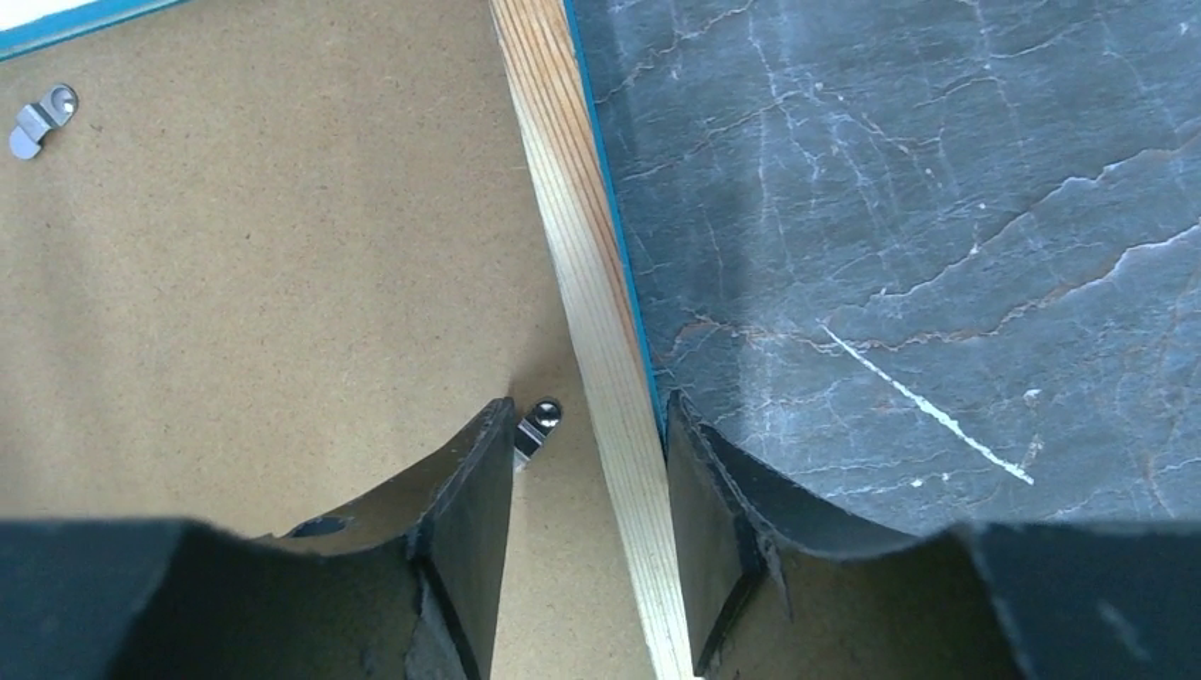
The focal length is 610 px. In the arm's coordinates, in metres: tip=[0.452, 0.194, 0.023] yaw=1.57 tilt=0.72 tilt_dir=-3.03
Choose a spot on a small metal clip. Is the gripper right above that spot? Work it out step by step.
Small metal clip: pixel (43, 116)
Where the gripper would land: (590, 410)
Offset right in the picture ≈ -0.138 m
Offset up in the picture ≈ 0.072 m
Picture right, in the arm's axes = (cos(yaw), sin(yaw)) = (cos(1.57), sin(1.57)) = (0.001, 1.000)
Picture up, in the arm's axes = (-sin(yaw), cos(yaw)) = (-1.000, 0.001)
Move = offset right × picture right + offset up × picture up = -0.138 × (0.001, 1.000) + 0.072 × (-1.000, 0.001) = (-0.072, -0.138) m
Target = tip + move = (0.452, 0.194) + (-0.072, -0.138) = (0.380, 0.056) m
Distance to move = √((-0.072)² + (-0.138)²) = 0.156 m
Lined up (within 0.02 m)? 0.156 ≥ 0.02, so no
